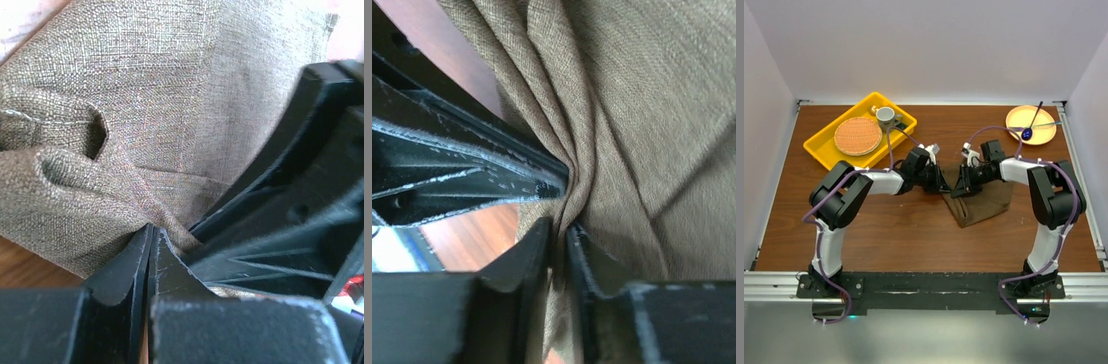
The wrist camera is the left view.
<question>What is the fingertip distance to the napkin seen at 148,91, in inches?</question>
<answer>Roughly 2.7 inches.</answer>
